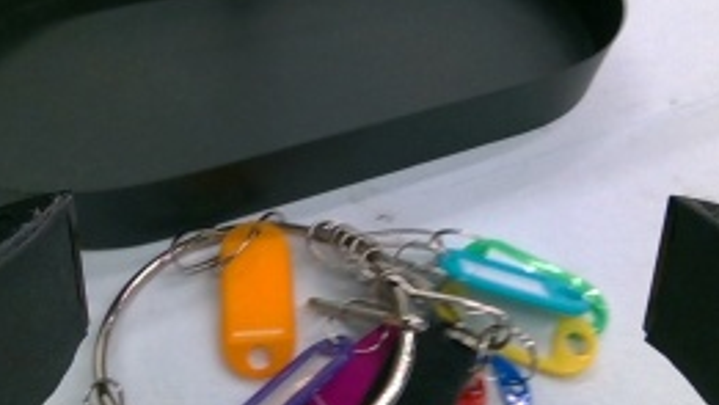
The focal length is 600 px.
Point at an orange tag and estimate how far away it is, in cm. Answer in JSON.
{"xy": [254, 246], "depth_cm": 19.0}
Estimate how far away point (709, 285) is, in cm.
8.4
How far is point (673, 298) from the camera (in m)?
0.09
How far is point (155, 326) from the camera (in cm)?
18.1
